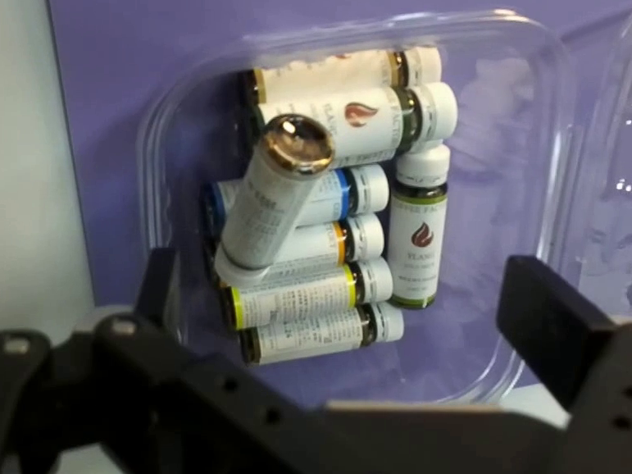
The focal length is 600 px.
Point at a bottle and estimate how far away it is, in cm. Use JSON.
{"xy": [330, 334], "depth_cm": 28.4}
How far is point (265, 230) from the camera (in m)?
0.209
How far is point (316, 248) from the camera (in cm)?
26.0
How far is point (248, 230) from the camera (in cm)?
21.4
